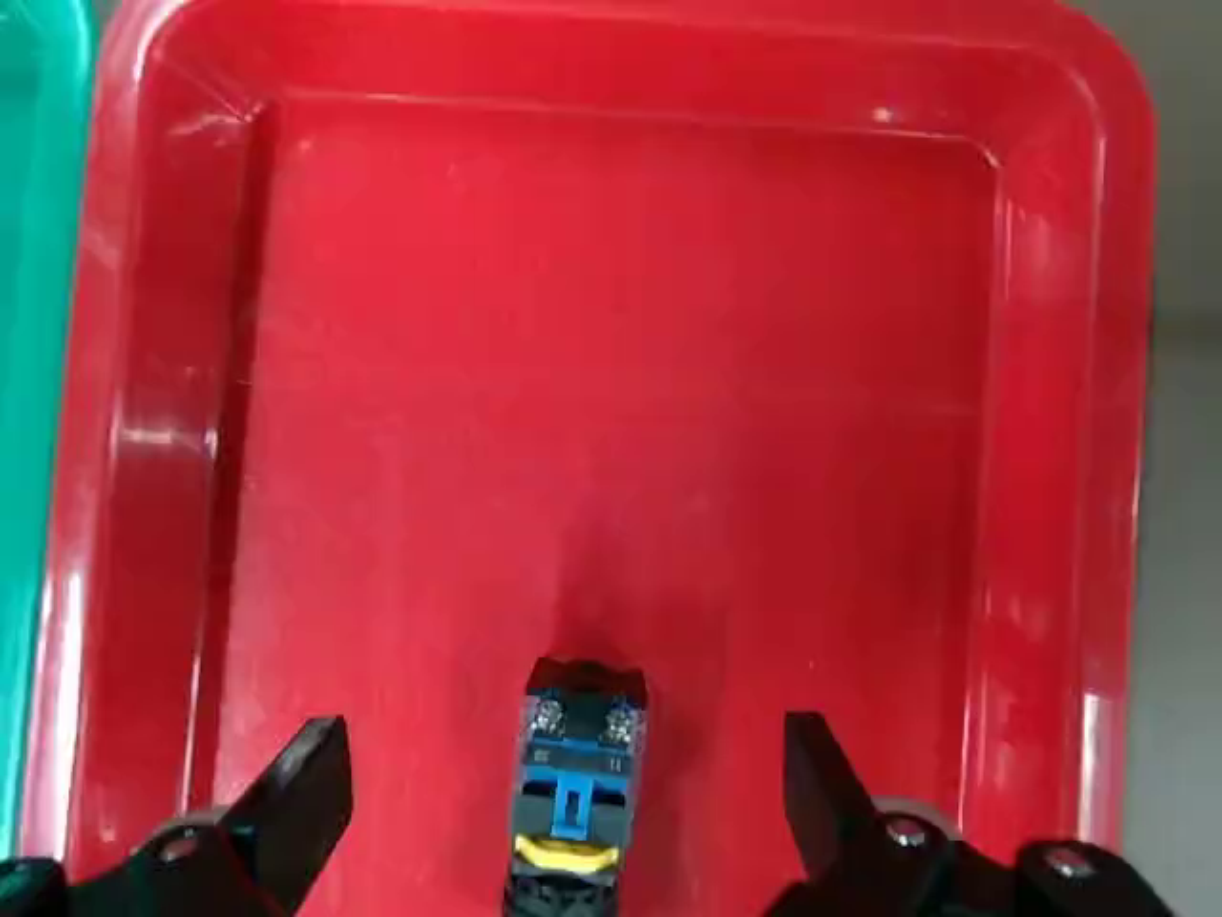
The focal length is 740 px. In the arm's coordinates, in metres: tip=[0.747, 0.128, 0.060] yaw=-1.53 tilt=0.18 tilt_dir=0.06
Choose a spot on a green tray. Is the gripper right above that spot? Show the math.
Green tray: pixel (48, 37)
Spot straight below the gripper: (578, 696)
Offset right in the image: about -0.133 m
Offset up in the image: about 0.164 m
Image right, in the arm's axes = (cos(yaw), sin(yaw)) = (cos(-1.53), sin(-1.53)) = (0.041, -0.999)
Image up, in the arm's axes = (-sin(yaw), cos(yaw)) = (0.999, 0.041)
Move = offset right * image right + offset up * image up = -0.133 * (0.041, -0.999) + 0.164 * (0.999, 0.041) = (0.158, 0.140) m
Target = tip + move = (0.747, 0.128) + (0.158, 0.140) = (0.905, 0.268) m
Distance to move = sqrt(0.158^2 + 0.140^2) = 0.211 m
Lined up (within 0.02 m)? 0.211 >= 0.02, so no
